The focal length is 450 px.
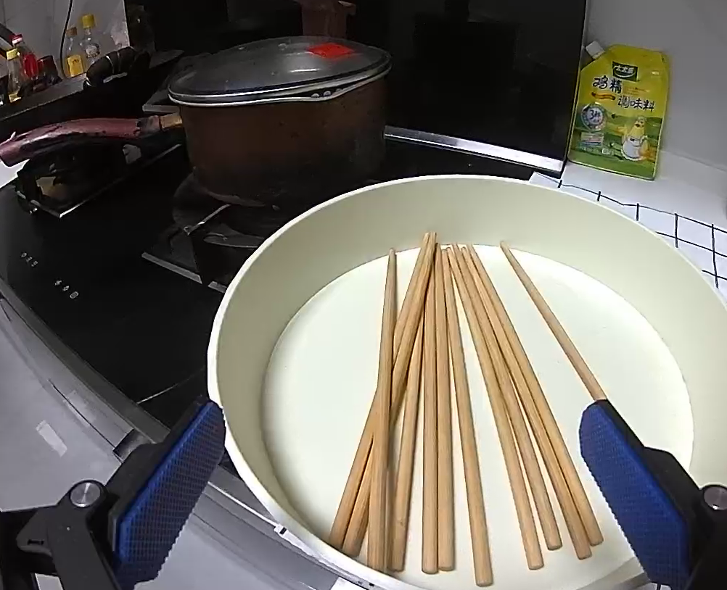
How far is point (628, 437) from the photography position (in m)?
0.084

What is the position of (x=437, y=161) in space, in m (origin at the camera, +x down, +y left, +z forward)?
(-0.167, -0.092, 0.534)

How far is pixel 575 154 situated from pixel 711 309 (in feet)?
1.241

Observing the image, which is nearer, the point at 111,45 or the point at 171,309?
the point at 171,309

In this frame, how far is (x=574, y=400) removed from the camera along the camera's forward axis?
229 millimetres

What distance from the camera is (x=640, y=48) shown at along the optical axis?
426 millimetres

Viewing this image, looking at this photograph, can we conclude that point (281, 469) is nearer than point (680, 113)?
Yes

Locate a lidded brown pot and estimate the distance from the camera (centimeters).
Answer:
(280, 118), 29.0 centimeters

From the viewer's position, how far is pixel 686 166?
47.1 centimetres

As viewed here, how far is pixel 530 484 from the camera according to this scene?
7.57 inches

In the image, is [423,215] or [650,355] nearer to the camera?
[650,355]

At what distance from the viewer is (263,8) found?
22.68 inches

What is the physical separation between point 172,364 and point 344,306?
0.134 m

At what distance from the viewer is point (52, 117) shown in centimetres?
37.9

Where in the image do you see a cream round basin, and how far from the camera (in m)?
[722, 321], 0.197 m

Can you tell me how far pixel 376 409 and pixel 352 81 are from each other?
223 millimetres

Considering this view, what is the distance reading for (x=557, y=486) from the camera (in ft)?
0.618

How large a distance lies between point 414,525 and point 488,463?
0.050m

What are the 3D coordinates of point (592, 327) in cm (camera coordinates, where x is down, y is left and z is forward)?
(2.3, -15.3, 27.0)
